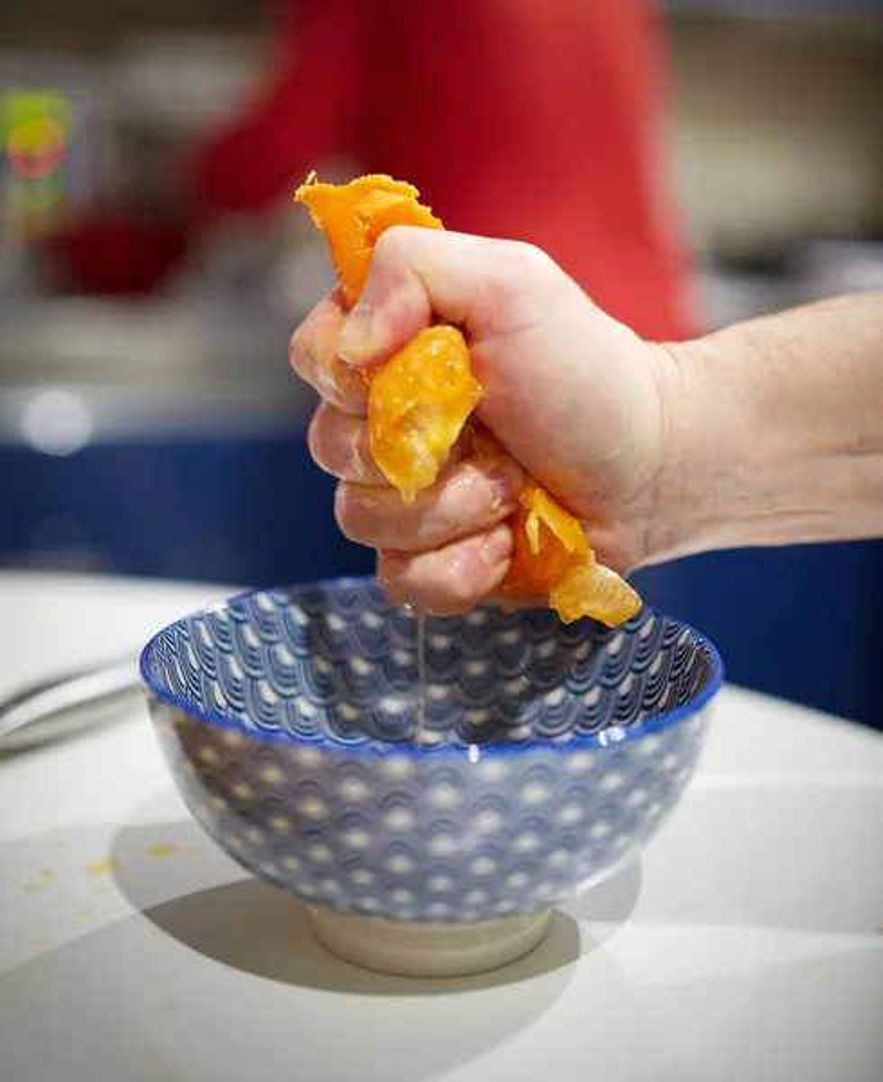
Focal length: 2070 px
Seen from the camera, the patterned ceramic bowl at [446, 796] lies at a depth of 0.514 m.
